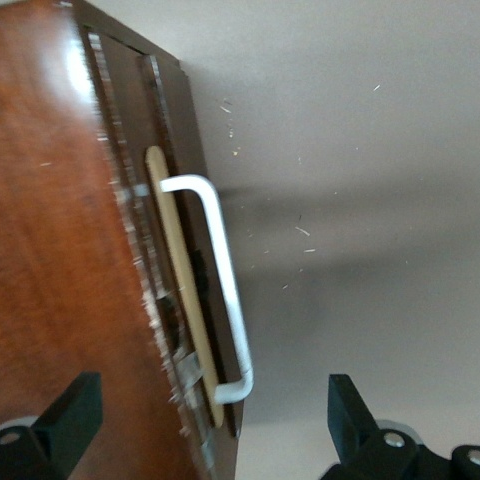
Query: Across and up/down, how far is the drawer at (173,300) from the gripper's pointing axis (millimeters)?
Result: 25 millimeters left, then 24 millimeters up.
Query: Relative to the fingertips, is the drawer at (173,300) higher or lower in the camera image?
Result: Higher.
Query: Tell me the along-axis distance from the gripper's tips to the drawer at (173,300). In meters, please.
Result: Approx. 0.066 meters.
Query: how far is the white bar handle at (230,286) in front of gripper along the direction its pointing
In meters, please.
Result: Approx. 0.088 meters.
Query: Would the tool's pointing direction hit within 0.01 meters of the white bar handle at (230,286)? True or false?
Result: False.
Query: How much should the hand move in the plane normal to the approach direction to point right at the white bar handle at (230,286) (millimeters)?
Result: 8 millimeters right, then 28 millimeters up.
